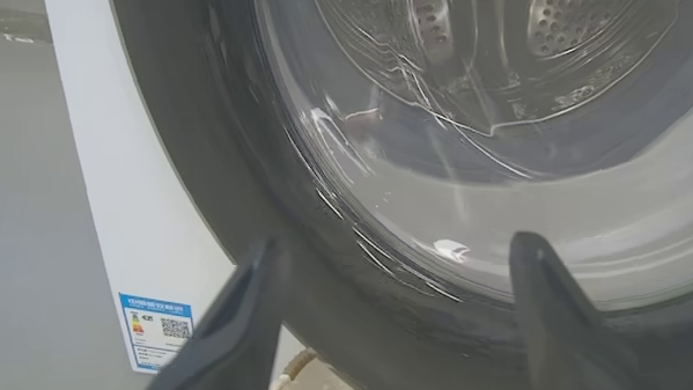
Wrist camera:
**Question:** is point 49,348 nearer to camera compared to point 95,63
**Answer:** No.

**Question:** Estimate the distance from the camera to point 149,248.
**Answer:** The image puts point 149,248 at a depth of 487 millimeters.

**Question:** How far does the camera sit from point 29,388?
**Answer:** The camera sees point 29,388 at a depth of 607 millimeters.

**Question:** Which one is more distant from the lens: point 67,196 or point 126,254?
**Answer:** Between point 126,254 and point 67,196, the one that lies farther from the camera is point 67,196.

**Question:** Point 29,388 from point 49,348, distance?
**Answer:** The actual distance between point 29,388 and point 49,348 is close to 46 millimeters.

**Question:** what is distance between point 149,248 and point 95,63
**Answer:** From point 149,248 to point 95,63 it is 164 millimeters.

